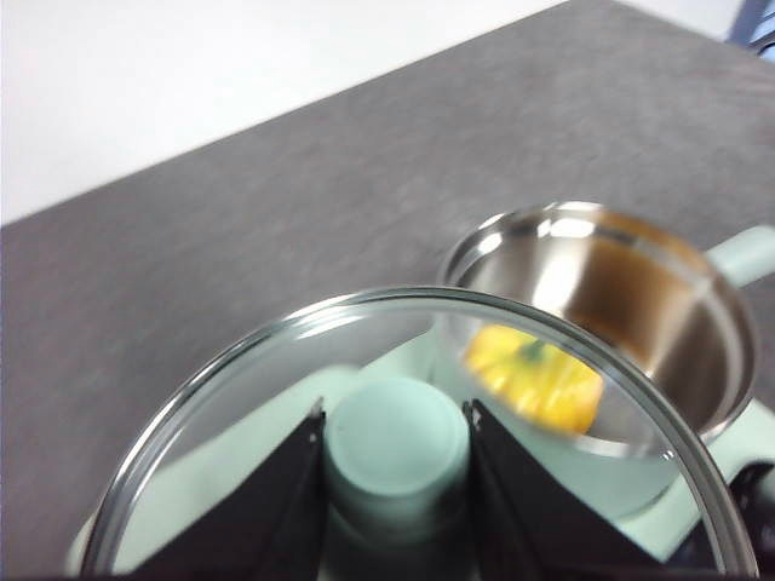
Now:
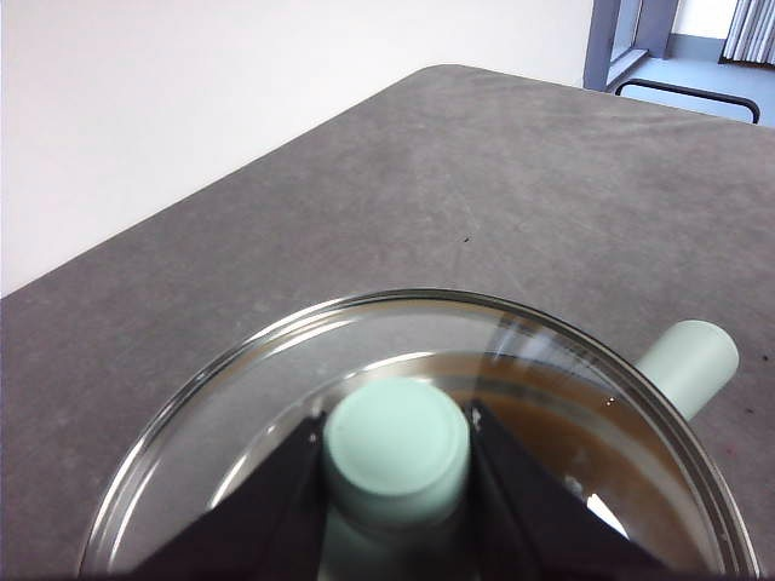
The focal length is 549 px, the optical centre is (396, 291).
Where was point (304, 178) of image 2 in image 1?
[460, 83]
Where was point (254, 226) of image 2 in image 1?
[417, 116]
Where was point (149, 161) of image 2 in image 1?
[344, 46]
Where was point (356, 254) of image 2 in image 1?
[498, 153]
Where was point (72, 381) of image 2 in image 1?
[284, 204]
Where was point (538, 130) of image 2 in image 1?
[675, 74]
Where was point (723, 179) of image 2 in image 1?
out of view
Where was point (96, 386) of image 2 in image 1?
[301, 210]
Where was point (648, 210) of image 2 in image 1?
[756, 162]
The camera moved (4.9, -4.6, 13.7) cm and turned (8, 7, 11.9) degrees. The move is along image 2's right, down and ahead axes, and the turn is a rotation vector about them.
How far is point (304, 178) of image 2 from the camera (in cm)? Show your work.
In image 1: (460, 83)
Lens distortion: small
Without the rotation = (460, 83) rotated by (-8, -7, -11.9) degrees = (357, 165)
Shift in x = 357 − 304 = 53 px
Pixels from centre = 357 − 396 = -39 px
Depth = (focal length × move right − pixels from centre × move ahead) ÷ shift = (549 × 4.9 − (-39) × 13.7) ÷ 53 = (2690.1 − (-534.3)) ÷ 53 = 3224.4 ÷ 53 = 60.8 cm
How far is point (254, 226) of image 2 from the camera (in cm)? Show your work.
In image 1: (417, 116)
Lens distortion: small
Without the rotation = (417, 116) rotated by (-8, -7, -11.9) degrees = (323, 202)
Shift in x = 323 − 254 = 69 px
Pixels from centre = 323 − 396 = -73 px
Depth = (focal length × move right − pixels from centre × move ahead) ÷ shift = (549 × 4.9 − (-73) × 13.7) ÷ 69 = (2690.1 − (-1000.1)) ÷ 69 = 3690.2 ÷ 69 = 53.5 cm
